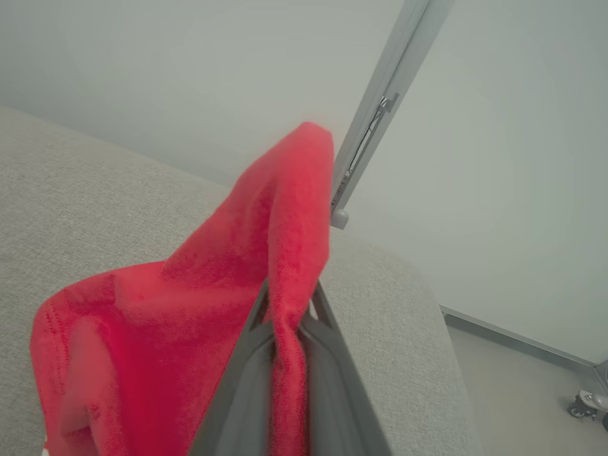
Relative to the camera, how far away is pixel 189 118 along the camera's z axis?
2.181ft

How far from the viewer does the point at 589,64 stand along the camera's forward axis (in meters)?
0.537

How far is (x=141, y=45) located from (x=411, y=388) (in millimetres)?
721

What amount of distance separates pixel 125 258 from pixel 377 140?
0.528 meters

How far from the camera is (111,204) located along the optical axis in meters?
0.302

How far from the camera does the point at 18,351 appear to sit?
17.4cm

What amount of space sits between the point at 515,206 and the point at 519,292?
0.851ft

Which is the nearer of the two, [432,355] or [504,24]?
[432,355]

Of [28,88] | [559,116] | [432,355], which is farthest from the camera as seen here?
[28,88]

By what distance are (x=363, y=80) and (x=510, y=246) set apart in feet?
1.632

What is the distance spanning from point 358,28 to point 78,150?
475 millimetres

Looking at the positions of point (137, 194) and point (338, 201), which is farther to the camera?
point (338, 201)

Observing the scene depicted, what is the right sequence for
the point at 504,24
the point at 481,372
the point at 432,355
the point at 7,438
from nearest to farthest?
the point at 7,438, the point at 432,355, the point at 504,24, the point at 481,372

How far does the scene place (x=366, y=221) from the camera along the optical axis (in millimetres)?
745

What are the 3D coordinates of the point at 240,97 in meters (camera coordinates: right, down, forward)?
(-0.127, -0.257, 0.632)

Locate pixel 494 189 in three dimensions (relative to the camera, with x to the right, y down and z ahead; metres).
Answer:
(0.390, -0.079, 0.667)

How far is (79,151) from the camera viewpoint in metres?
0.359

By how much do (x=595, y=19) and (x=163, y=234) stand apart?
708 mm

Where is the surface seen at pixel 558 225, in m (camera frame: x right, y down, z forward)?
(0.543, -0.004, 0.687)

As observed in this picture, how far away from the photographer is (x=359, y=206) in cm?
72.6

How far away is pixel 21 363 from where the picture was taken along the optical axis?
16.9 centimetres

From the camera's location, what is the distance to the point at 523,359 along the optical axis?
1025mm

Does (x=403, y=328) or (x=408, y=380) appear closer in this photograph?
(x=408, y=380)
